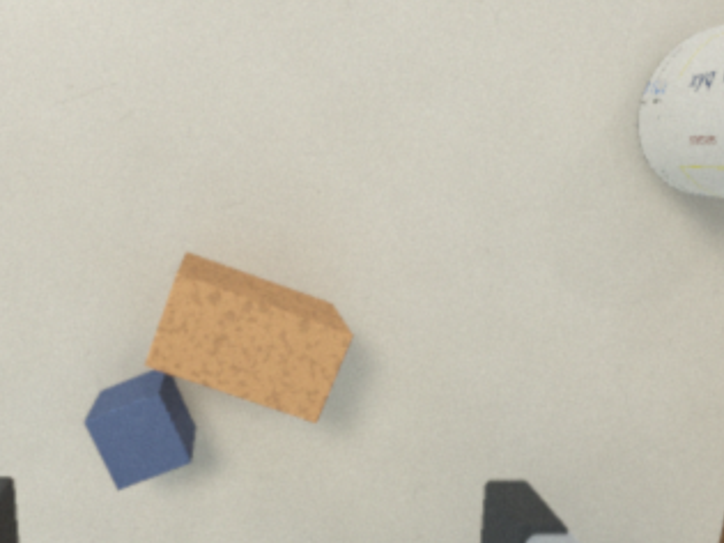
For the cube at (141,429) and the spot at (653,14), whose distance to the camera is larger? spot at (653,14)
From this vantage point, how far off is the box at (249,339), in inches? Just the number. 8.4
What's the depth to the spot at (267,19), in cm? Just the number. 23.7
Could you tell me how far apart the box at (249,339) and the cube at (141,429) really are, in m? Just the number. 0.061
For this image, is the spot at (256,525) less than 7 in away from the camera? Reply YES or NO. NO.
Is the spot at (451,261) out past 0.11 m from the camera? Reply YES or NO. YES.
